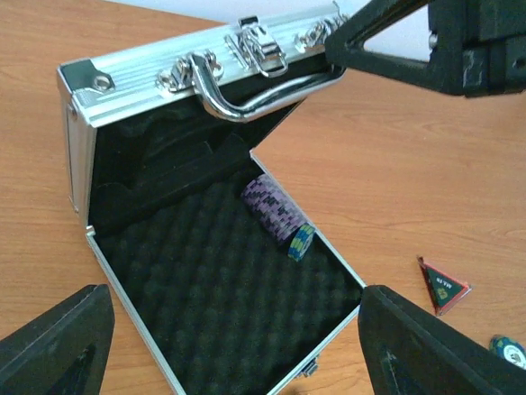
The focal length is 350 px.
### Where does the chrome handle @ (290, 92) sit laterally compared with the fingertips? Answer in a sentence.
The arm's lateral step to align the jaws with the chrome handle @ (290, 92) is 28 mm to the right.

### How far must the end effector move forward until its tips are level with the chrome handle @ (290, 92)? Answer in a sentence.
The gripper's remaining advance to be level with the chrome handle @ (290, 92) is 116 mm.

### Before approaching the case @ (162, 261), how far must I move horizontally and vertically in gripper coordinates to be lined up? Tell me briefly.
Go 71 mm to the left and 141 mm down.

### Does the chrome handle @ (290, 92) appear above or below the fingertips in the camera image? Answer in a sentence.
The chrome handle @ (290, 92) appears above the fingertips in the camera image.

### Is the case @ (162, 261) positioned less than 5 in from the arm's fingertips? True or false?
False

